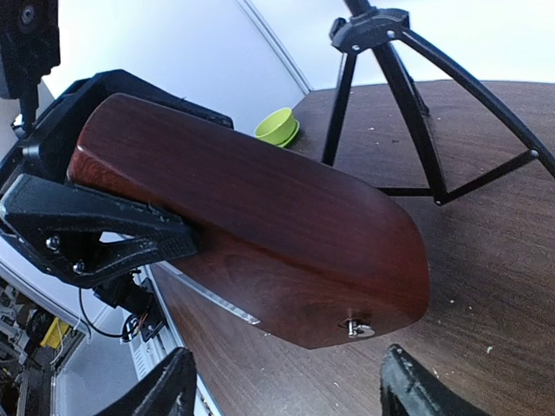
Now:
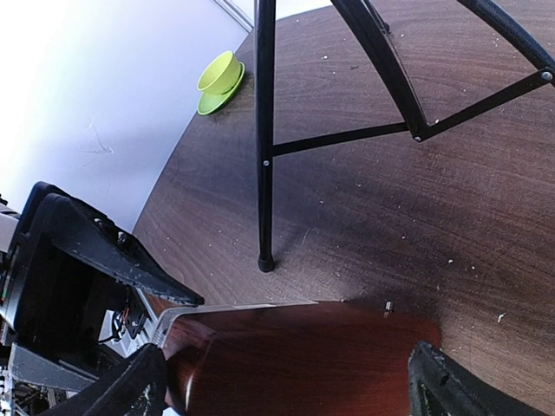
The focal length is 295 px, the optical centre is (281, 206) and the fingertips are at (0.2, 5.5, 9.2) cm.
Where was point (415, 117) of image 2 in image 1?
[438, 184]
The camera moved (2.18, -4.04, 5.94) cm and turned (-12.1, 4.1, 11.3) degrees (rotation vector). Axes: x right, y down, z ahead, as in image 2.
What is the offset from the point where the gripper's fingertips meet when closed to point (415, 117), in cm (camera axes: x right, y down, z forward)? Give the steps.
In image 1: (438, 184)
Lens distortion: too large to triangulate
Depth by eye ≈ 24.2 cm
Right of the camera ≈ 12.3 cm
Down from the camera ≈ -8.1 cm
Offset = (right, down, depth) - fingertips = (12.3, -8.1, 24.2) - (0.2, 5.5, 9.2) = (12.1, -13.6, 15.0) cm
Would closing now pinch that exact spot? no
